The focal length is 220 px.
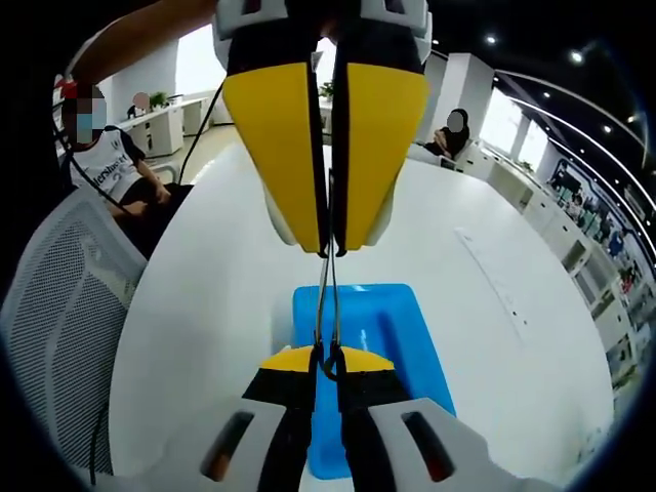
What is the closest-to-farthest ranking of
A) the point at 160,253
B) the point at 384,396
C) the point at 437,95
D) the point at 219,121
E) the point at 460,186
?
the point at 384,396 < the point at 160,253 < the point at 460,186 < the point at 437,95 < the point at 219,121

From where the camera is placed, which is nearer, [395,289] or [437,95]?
[395,289]

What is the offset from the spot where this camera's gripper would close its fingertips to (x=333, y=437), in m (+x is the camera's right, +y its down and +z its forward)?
(-0.001, 0.102, 0.013)

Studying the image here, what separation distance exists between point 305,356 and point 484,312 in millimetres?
312

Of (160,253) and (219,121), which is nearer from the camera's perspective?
(160,253)

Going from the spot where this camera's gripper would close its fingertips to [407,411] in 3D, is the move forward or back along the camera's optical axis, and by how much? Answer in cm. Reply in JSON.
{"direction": "back", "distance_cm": 7.4}

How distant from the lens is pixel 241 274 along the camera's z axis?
0.847ft

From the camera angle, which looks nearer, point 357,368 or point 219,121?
point 357,368

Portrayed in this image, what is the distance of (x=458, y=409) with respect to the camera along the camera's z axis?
6.36 inches

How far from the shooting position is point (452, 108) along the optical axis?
2958 millimetres

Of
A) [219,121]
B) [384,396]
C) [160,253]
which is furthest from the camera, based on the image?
[219,121]

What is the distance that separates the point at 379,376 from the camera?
75 mm

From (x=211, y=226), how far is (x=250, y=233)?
0.073 meters

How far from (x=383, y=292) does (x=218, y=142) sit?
3625 millimetres

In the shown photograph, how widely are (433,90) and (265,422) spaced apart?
505.6 cm

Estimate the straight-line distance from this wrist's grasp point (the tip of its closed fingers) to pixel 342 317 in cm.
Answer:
10.6

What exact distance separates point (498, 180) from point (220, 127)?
511.8 centimetres

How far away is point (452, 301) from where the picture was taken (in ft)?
0.913

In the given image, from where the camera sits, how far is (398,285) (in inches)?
8.53

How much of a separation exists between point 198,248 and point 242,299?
0.383 ft

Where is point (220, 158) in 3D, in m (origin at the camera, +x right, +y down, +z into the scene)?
(-0.314, -0.265, 0.525)

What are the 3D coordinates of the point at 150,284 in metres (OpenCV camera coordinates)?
(-0.240, 0.045, 0.213)

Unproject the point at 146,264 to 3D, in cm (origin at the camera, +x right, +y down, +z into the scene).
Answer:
(-27.4, 2.1, 23.6)

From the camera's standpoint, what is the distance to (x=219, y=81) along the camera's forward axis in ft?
9.469

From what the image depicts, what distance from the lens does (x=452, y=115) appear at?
1.760m

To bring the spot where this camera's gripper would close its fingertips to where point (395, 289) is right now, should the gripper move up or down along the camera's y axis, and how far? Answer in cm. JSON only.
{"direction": "up", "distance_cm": 2.1}

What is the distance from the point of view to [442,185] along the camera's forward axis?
633 mm
